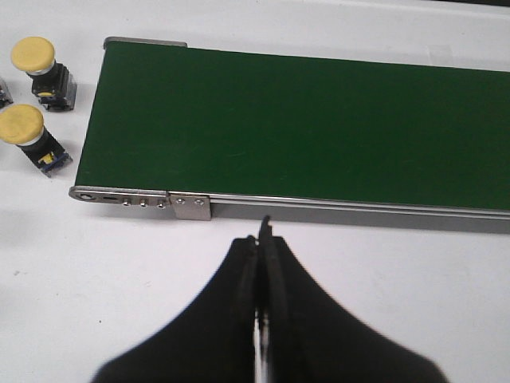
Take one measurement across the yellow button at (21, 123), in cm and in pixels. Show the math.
Real size: about 3.6 cm
Endpoints: (21, 104), (21, 144)
Size in pixels = 144 - 104 = 40 px
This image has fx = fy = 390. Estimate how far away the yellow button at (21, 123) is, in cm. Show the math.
Depth = focal length * real size / size in pixels = 390 * 3.6 / 40 = 35.1 cm
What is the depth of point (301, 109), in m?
0.37
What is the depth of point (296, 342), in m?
0.06
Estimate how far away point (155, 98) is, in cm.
35.9
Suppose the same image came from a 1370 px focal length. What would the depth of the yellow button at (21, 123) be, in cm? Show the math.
Depth = focal length * real size / size in pixels = 1370 * 3.6 / 40 = 123.3 cm
